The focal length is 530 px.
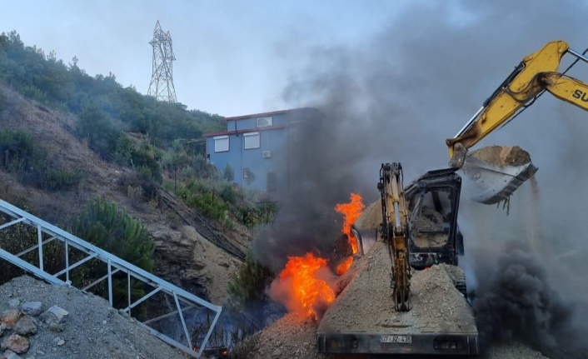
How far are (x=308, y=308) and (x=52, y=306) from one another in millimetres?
4442

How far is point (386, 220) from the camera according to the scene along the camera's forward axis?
865 cm

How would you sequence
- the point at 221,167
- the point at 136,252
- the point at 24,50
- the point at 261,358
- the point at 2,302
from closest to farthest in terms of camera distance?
the point at 2,302 → the point at 261,358 → the point at 136,252 → the point at 24,50 → the point at 221,167

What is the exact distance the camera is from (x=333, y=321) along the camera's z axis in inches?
320

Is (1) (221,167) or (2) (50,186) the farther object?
(1) (221,167)

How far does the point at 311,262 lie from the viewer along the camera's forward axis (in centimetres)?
1239

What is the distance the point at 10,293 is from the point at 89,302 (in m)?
1.17

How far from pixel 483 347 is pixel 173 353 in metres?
5.14

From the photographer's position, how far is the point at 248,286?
1354 centimetres

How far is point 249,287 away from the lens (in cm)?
1351

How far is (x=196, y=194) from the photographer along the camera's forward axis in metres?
22.3

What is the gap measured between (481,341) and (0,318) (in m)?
6.96

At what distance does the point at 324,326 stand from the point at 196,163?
21.9 meters

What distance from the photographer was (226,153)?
118 ft

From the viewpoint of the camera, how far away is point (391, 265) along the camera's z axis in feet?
28.5

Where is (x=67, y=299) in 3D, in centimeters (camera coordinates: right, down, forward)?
(-353, 187, 826)

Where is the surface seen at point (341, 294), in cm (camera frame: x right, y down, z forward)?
(81, 194, 895)

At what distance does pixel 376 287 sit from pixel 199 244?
9.78 m

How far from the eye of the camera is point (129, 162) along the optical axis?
21109mm

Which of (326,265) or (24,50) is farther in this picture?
(24,50)

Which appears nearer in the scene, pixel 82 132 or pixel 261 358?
pixel 261 358

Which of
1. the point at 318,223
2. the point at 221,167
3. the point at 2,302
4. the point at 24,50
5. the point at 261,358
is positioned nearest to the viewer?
the point at 2,302

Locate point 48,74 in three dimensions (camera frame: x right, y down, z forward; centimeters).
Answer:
(-1209, -517, 2616)
